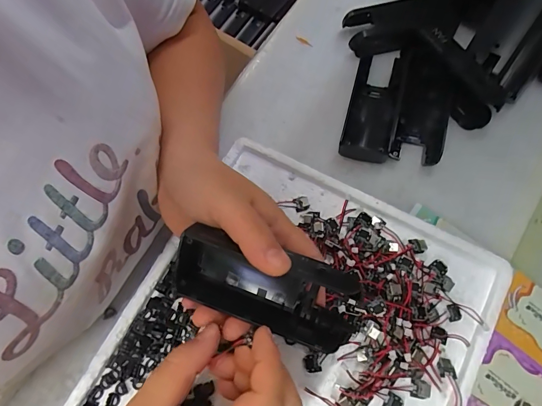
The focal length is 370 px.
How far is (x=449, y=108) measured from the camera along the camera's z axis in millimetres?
357

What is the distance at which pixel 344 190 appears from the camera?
1.044ft

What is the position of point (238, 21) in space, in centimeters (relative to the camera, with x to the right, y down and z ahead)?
(-7.3, -41.0, 83.7)

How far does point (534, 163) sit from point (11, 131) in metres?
0.409

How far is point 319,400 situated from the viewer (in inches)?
10.71

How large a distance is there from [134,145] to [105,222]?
51mm

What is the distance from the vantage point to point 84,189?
21.7cm

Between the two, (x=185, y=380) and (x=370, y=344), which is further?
(x=370, y=344)

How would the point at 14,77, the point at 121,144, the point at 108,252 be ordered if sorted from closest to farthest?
the point at 14,77 < the point at 121,144 < the point at 108,252

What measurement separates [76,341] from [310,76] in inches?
12.81

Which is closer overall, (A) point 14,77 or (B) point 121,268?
(A) point 14,77

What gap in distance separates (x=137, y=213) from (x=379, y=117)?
0.239 m

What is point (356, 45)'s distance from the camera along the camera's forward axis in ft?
1.207

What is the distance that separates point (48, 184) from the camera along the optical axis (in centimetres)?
20.8

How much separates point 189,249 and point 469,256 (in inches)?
8.67

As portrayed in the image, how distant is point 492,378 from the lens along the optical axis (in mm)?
287

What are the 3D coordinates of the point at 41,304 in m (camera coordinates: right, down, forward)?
(-0.129, 0.057, 0.209)

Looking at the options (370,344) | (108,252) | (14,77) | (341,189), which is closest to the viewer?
(14,77)

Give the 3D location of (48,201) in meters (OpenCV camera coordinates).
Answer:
(-0.126, -0.001, 0.210)

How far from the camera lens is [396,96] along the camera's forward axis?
35.6 centimetres

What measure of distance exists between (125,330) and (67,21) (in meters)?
0.220

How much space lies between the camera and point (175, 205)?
0.242 m
